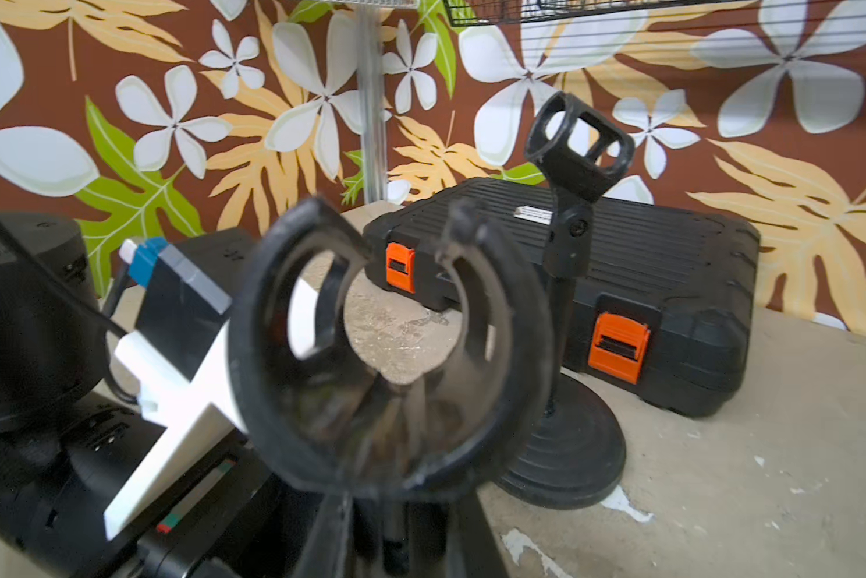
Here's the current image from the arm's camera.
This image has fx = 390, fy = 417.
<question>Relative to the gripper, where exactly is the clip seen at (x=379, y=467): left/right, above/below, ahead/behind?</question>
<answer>The clip seen at (x=379, y=467) is 0.1 inches left, 1.4 inches up and 0.8 inches back.</answer>
